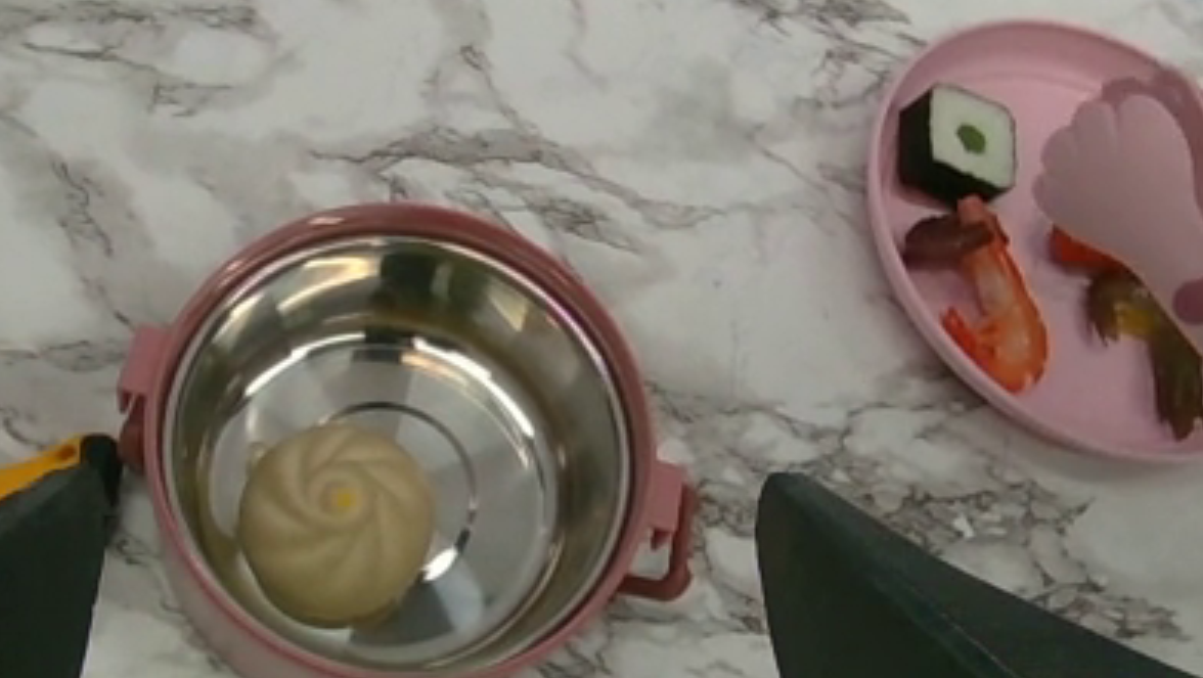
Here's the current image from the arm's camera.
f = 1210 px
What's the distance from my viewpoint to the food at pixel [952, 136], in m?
0.471 m
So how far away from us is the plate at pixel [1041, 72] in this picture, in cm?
52.3 cm
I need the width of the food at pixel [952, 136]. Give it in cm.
5.0 cm
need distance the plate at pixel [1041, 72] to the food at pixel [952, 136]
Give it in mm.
87 mm
